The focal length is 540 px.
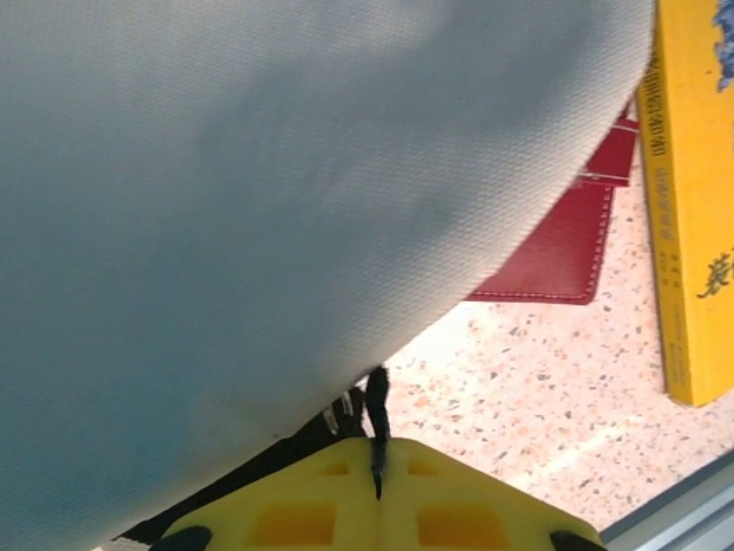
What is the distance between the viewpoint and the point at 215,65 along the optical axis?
0.107 m

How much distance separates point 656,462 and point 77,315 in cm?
25.5

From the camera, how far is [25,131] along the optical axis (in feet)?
0.329

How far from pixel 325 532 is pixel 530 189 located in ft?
0.205

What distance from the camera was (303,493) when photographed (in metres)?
0.072

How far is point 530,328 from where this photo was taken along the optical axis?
0.664ft

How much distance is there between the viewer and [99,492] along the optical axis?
95mm

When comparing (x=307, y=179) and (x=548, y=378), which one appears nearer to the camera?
(x=307, y=179)

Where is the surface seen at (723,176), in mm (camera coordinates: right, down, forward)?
(137, -38, 204)

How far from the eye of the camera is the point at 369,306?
0.303 ft

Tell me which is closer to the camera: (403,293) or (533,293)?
(403,293)

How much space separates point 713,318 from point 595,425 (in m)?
0.066

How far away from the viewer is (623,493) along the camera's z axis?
0.246 meters

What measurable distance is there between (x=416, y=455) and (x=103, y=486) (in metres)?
0.057

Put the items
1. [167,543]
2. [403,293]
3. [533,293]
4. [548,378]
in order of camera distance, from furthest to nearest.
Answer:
[548,378], [533,293], [403,293], [167,543]

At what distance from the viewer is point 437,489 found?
7.3 centimetres

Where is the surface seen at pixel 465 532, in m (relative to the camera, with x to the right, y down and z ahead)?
(0.013, 0.034, 0.072)

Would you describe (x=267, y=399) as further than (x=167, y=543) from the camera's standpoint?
Yes

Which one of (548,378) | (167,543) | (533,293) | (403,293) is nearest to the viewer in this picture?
(167,543)

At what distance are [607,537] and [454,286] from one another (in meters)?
0.220

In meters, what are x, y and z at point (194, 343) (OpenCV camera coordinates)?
(-0.032, 0.013, 0.101)

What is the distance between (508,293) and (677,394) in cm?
11.7

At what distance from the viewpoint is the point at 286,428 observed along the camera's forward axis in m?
0.097
